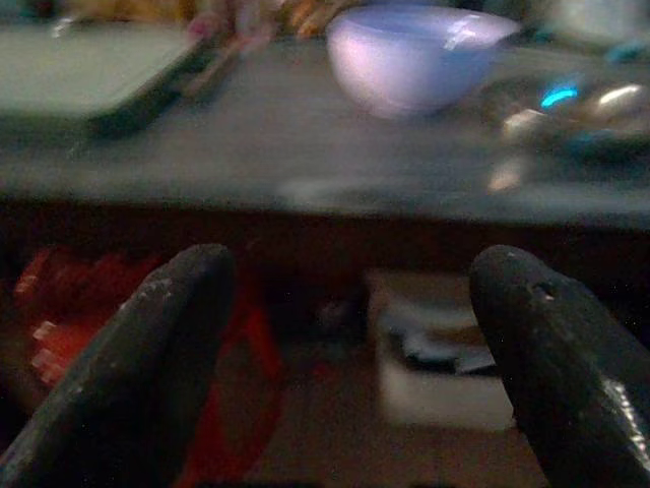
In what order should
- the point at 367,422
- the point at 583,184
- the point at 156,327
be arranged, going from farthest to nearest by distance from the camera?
the point at 367,422 → the point at 583,184 → the point at 156,327

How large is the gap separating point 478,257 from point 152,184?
0.23 meters

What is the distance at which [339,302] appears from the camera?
86.8 cm

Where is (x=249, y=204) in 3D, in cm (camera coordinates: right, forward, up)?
(-5.2, 27.1, 2.5)

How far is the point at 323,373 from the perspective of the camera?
89.3cm

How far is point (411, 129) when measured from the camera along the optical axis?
1.089ft

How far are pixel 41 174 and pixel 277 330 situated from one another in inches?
26.74

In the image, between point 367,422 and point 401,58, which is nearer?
point 401,58

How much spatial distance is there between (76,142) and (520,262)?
1.038ft

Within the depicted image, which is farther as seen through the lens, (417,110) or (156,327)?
(417,110)

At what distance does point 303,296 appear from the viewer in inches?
34.00

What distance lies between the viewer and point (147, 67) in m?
0.39

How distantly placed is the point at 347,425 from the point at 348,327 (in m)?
0.20

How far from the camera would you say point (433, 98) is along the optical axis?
32.5cm

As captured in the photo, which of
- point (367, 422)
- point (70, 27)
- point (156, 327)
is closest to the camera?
point (156, 327)

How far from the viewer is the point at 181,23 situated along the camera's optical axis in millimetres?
545

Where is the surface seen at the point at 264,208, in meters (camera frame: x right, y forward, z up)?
(-0.042, 0.272, 0.022)

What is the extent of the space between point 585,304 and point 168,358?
0.220ft

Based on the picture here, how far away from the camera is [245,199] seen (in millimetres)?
269

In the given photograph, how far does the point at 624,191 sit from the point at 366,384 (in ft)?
2.33

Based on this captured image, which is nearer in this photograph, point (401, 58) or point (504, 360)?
point (504, 360)

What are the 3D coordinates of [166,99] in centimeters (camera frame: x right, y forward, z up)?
(-14.1, 35.9, 12.5)

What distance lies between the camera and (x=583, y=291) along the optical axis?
0.07 m
